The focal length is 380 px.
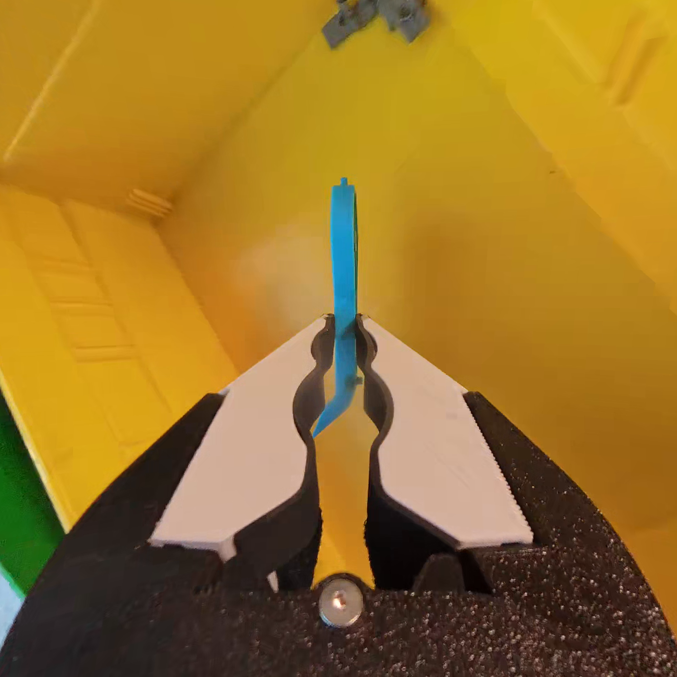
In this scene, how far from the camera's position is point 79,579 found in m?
0.06

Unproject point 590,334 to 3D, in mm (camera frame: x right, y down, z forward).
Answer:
(101, -1, 149)

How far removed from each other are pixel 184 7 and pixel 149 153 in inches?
2.59

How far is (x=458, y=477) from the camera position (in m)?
0.07

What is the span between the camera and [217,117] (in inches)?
8.20

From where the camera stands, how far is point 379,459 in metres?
0.08

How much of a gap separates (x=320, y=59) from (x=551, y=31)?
118 millimetres

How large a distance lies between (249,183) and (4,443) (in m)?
0.18

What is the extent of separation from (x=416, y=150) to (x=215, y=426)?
15.1 cm

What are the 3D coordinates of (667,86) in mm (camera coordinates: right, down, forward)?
(75, -56, 87)

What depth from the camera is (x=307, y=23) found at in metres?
0.19

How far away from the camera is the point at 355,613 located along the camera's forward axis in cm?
4.9

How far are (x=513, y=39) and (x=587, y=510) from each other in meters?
0.15

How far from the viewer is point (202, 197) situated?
0.747ft

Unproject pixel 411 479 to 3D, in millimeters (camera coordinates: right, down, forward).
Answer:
(14, 28, 72)

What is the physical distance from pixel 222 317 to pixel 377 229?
0.10 metres

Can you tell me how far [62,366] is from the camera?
15.4 cm

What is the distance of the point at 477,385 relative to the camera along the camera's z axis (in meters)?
0.17
